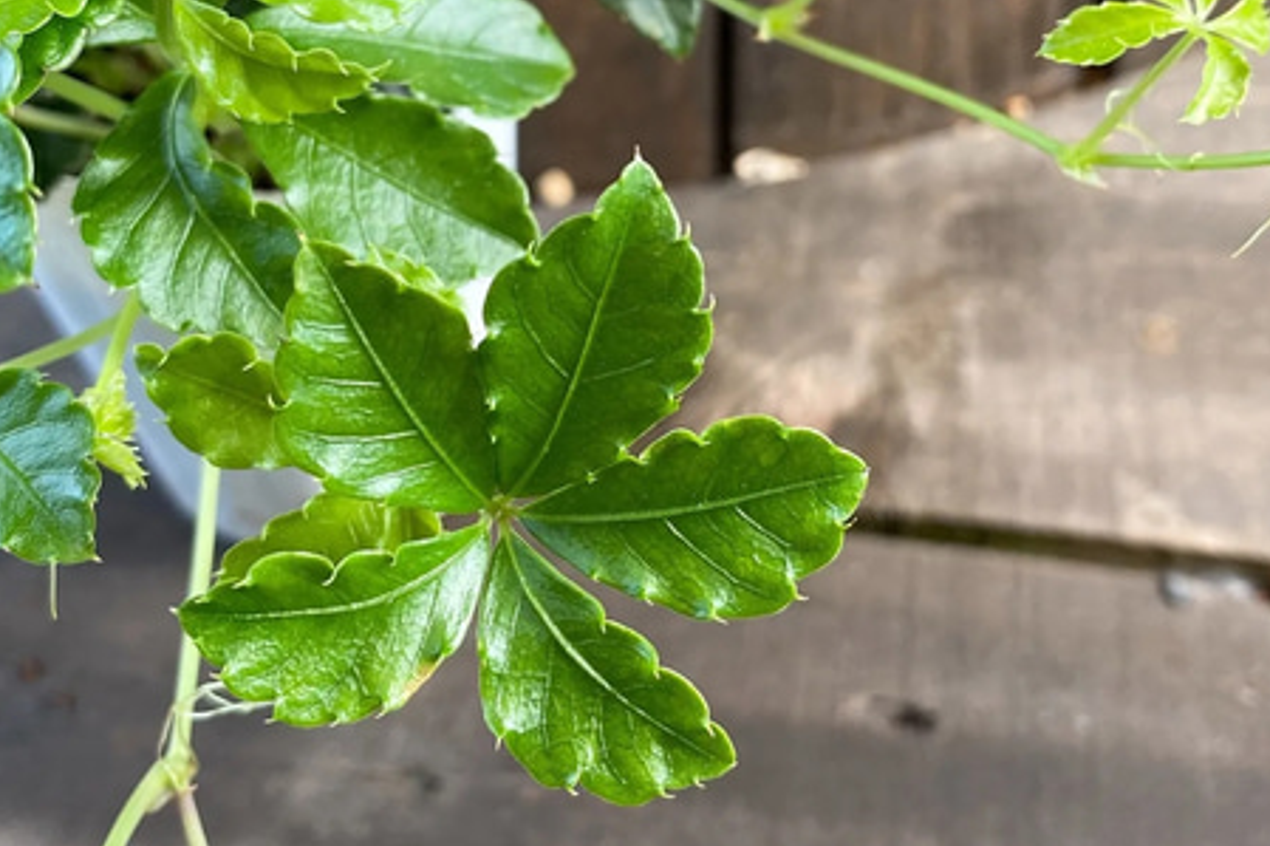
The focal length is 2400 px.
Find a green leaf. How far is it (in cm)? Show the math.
Location: (592, 338)
Endpoints: (519, 496), (657, 179)
Apparent span = sqrt((657 - 519)^2 + (496 - 179)^2) = 346 px
True span ≈ 4.3 cm
Depth = focal length * true span / apparent span = 2400 * 4.3 / 346 = 29.8 cm
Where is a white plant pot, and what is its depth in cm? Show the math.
Location: (156, 445)
Endpoints: (55, 326), (479, 326)
Apparent span = 479 - 55 = 424 px
True span ≈ 7.5 cm
Depth = focal length * true span / apparent span = 2400 * 7.5 / 424 = 42.5 cm
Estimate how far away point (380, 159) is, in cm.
32.7
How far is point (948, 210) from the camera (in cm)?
53.4
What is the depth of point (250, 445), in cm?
31.1
